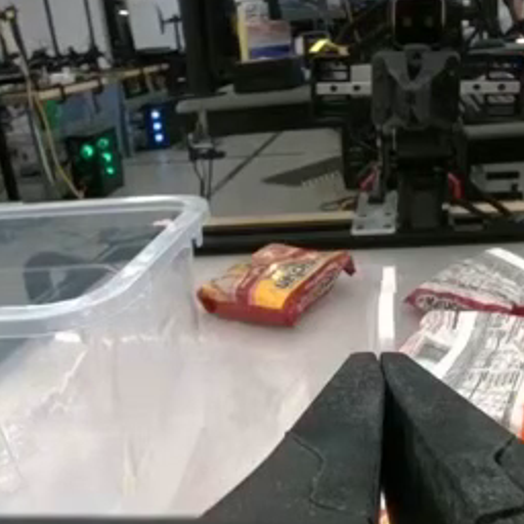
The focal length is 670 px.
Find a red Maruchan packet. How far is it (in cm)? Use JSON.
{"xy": [269, 289], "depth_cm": 57.3}
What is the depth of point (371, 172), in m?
0.811
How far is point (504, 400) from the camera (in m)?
0.377
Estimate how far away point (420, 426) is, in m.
0.079
